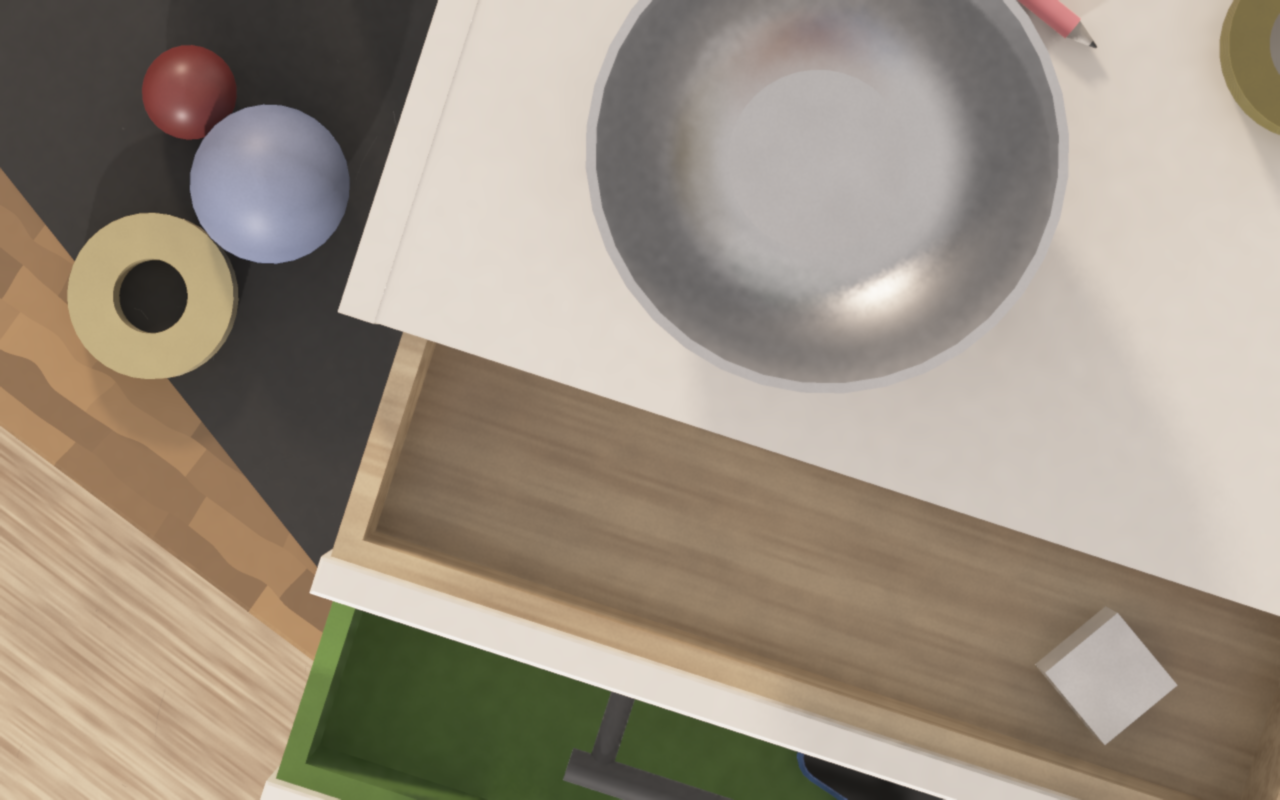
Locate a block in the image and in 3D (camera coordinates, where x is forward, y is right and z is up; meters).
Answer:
(1106, 674), at (1.173, 0.151, -0.089)

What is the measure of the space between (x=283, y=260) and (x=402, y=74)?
0.333 feet

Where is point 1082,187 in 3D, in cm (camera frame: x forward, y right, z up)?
(111.9, 13.7, 6.6)

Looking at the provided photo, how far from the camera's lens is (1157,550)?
1120 millimetres

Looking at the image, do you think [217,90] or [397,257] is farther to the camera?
[217,90]

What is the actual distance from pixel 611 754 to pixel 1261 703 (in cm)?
21.9

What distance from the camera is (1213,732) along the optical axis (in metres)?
1.204

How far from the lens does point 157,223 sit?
1538mm

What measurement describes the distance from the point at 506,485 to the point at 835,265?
0.504 ft

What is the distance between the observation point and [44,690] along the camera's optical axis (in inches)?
87.61

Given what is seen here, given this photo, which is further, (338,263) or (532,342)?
(338,263)

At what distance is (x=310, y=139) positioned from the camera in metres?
1.503

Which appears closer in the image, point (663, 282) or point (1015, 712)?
point (663, 282)

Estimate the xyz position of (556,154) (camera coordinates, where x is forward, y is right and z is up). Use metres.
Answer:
(1.119, -0.026, 0.076)

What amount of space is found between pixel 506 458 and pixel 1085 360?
0.665ft

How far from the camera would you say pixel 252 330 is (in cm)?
155.8

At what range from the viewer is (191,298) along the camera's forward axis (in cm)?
153.9

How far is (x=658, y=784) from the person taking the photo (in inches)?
45.90
